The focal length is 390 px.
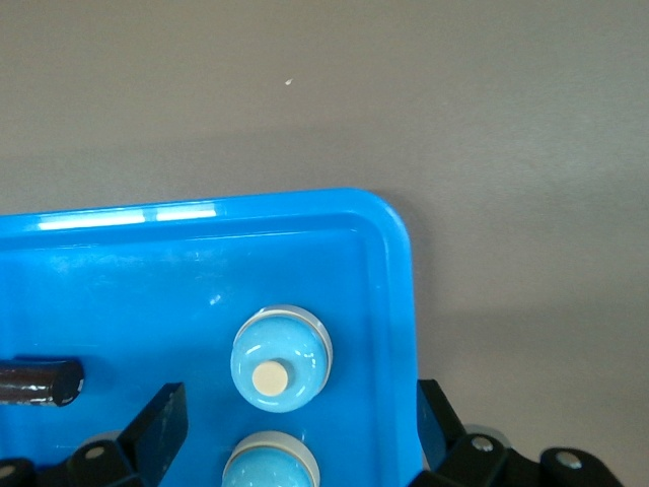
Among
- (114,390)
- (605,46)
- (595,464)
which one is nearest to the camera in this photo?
(595,464)

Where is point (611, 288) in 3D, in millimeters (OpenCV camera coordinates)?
(173, 26, 235)

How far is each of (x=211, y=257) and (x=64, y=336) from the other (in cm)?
12.6

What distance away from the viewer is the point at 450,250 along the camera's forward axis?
0.802ft

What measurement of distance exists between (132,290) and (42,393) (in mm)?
84

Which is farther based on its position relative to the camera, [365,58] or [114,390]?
[114,390]

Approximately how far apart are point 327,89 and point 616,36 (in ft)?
0.555

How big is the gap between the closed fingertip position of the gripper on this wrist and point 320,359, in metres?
0.069

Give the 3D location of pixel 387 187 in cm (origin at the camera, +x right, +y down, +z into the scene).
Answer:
(3.8, -3.6, 24.6)

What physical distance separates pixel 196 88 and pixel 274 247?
0.379 ft

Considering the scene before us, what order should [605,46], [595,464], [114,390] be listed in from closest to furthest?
1. [595,464]
2. [605,46]
3. [114,390]

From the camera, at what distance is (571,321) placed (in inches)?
9.43

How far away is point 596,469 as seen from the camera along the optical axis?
0.093m

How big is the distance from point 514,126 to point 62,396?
33.8 centimetres

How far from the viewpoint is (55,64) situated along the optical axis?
0.266 metres

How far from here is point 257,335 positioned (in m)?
0.231

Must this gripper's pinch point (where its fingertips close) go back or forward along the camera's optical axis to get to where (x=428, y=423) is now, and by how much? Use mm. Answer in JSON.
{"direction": "back", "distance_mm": 33}

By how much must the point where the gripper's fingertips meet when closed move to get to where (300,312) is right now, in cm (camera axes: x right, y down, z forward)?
(-0.6, -1.7, 8.4)

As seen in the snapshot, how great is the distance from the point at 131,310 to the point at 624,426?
32.8 cm

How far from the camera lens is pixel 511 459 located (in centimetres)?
10.1

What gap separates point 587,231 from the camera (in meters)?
0.234

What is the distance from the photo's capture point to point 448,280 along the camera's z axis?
0.246 m

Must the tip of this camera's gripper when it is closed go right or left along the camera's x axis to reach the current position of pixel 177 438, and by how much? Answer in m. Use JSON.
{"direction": "left", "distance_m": 0.043}

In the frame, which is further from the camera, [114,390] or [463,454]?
[114,390]

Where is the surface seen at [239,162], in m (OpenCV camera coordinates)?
(-0.057, -0.054, 0.256)

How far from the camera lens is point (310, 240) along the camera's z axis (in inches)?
9.91

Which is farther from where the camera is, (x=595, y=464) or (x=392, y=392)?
(x=392, y=392)
